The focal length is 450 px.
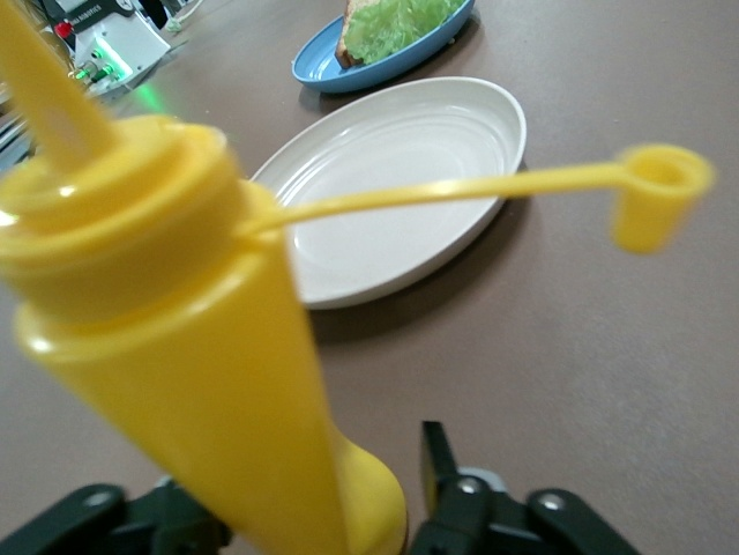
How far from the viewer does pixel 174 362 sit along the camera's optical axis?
0.234ft

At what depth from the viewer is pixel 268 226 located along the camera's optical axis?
7.0cm

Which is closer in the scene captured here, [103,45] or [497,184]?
[497,184]

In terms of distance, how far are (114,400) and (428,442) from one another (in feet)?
0.313

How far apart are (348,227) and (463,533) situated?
0.673 ft

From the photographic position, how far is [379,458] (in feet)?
0.578

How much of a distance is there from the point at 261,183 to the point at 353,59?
0.195m

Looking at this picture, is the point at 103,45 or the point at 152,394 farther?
the point at 103,45

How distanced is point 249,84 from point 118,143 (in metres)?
0.587

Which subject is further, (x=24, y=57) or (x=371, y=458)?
(x=371, y=458)

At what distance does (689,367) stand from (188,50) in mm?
1026

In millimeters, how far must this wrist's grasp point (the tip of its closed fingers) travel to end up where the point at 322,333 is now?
78

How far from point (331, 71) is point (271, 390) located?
456 millimetres

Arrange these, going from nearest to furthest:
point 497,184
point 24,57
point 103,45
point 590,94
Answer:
1. point 24,57
2. point 497,184
3. point 590,94
4. point 103,45

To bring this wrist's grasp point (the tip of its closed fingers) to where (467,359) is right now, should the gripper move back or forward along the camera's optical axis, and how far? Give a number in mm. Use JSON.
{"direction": "forward", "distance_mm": 25}

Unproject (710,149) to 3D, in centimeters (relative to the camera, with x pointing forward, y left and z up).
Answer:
(20.7, -15.8, 6.0)

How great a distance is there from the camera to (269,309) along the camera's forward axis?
0.235 feet

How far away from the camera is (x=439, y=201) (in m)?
0.238

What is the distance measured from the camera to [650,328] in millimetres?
165

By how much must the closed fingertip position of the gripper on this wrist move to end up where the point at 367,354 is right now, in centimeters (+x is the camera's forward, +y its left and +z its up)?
(4.9, -0.8, 2.4)

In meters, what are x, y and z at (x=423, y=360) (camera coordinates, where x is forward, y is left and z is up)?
(0.197, -0.022, -0.036)

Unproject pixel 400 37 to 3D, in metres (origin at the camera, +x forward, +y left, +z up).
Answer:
(0.402, -0.025, 0.219)

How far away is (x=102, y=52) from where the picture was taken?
802 mm

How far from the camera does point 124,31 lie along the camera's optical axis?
80.8 cm

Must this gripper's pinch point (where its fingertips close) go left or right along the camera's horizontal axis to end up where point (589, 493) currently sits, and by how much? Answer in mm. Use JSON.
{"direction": "right", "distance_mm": 79}

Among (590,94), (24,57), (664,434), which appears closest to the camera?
(24,57)

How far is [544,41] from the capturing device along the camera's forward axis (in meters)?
0.337
